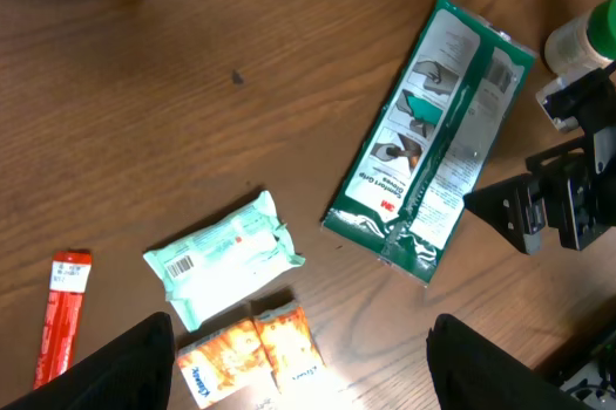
1. The gripper must shift which way to line up with the red stick packet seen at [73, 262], left or right?
Left.
2. Question for the scene: gripper goes 10 cm ahead in its facing direction — is the red stick packet still beyond it? True or false?
True.
